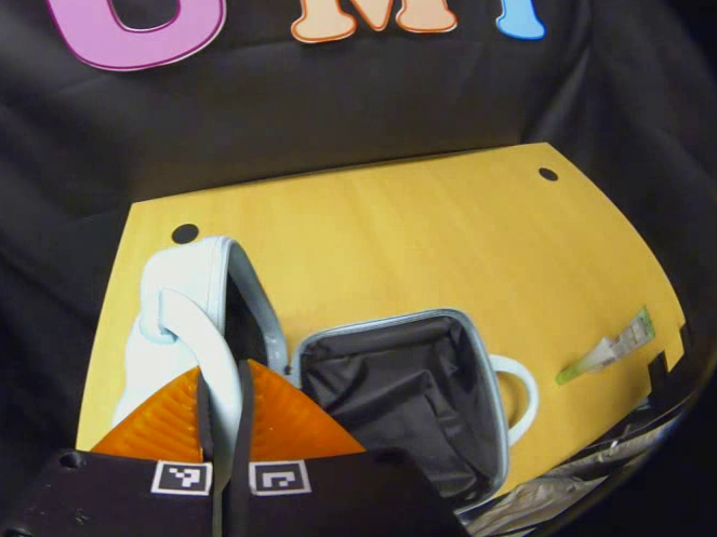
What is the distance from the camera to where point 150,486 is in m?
0.051

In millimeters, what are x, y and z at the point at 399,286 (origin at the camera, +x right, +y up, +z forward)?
(59, -30, 490)

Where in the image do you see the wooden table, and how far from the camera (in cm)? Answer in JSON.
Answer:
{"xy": [405, 244], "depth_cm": 54.5}

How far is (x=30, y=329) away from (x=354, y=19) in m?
0.904

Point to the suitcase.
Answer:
(415, 394)

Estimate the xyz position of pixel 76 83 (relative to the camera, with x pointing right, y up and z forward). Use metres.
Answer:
(-0.415, 0.333, 0.329)

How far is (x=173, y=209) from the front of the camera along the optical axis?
57.3cm

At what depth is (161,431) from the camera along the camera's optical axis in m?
0.080

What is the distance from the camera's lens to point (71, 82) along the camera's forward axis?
323 millimetres

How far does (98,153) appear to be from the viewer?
0.455 m

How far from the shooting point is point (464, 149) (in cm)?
68.8

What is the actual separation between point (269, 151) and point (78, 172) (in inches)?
15.05

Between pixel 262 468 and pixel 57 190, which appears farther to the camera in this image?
pixel 57 190

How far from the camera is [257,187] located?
24.33 inches

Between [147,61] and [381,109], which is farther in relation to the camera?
[381,109]

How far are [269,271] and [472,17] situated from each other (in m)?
0.609

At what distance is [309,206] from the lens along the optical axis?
0.590 meters

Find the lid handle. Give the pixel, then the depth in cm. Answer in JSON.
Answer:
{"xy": [201, 341], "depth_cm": 12.2}

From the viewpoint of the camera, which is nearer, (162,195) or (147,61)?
(147,61)

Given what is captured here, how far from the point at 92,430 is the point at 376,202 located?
592mm
